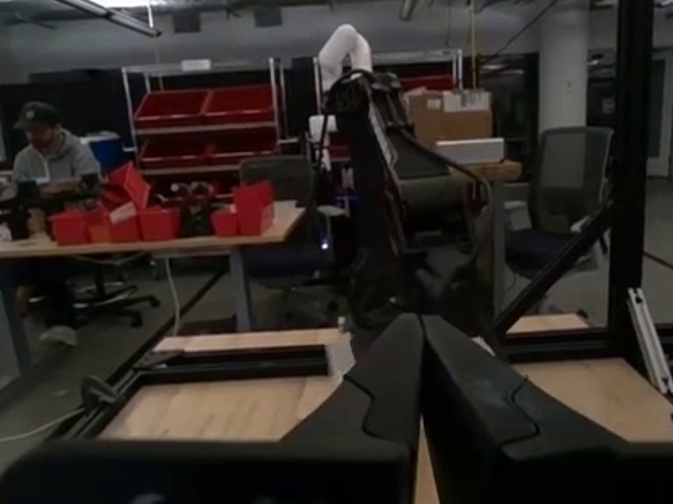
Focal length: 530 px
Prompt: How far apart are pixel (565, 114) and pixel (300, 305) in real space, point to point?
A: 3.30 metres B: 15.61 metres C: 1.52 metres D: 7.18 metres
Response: A: 3.30 metres

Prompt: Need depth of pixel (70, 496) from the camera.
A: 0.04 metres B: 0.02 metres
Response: A: 0.04 metres

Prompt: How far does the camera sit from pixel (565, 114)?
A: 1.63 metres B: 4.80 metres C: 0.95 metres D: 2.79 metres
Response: B: 4.80 metres

